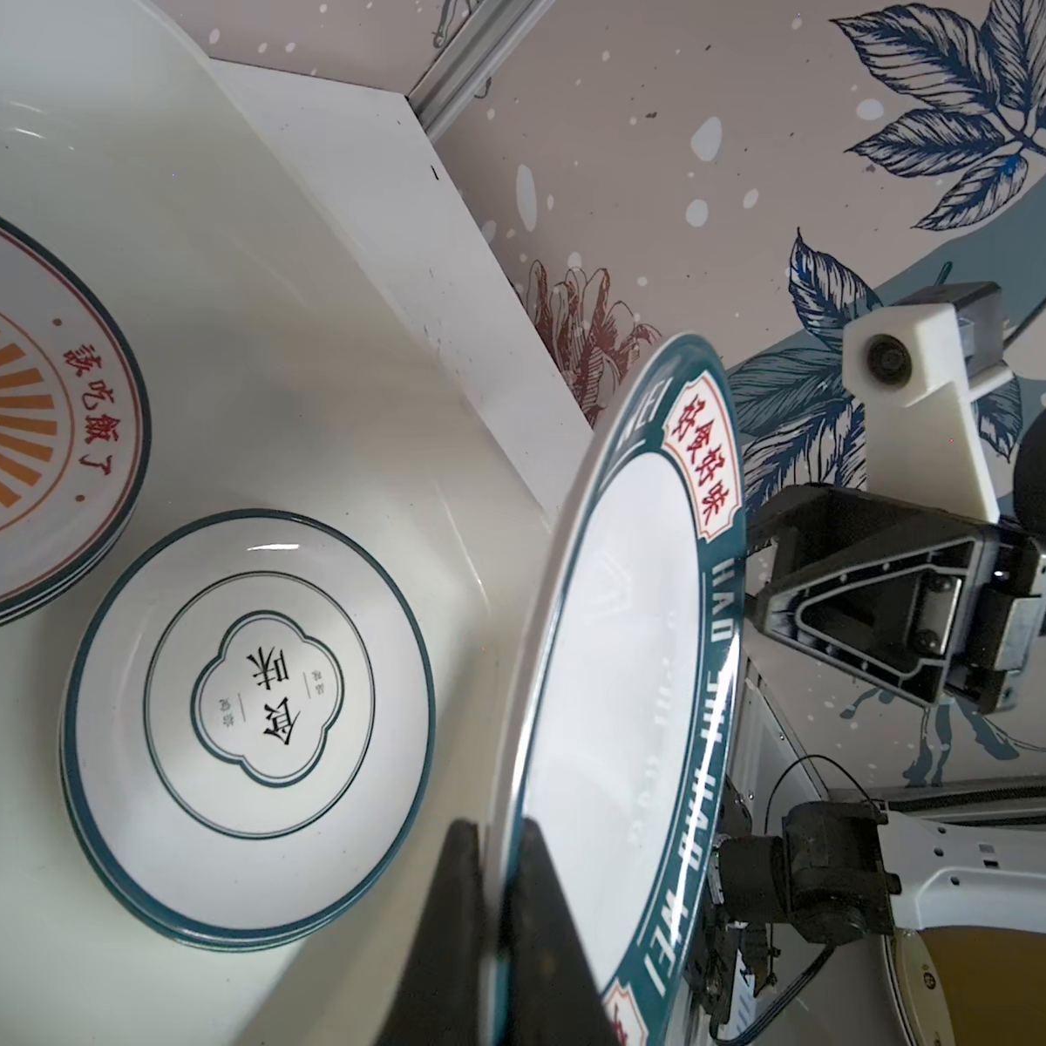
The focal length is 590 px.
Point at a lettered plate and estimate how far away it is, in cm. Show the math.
Pixel: (252, 691)
Edge pixels: (68, 696), (428, 765)
Size in the image = √((428 − 68)² + (765 − 696)²) = 367 px
True size ≈ 17.8 cm
Depth = focal length × true size / size in the image = 590 × 17.8 / 367 = 28.6 cm
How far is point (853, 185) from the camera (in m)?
0.538
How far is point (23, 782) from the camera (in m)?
0.226
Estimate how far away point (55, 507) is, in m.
0.248
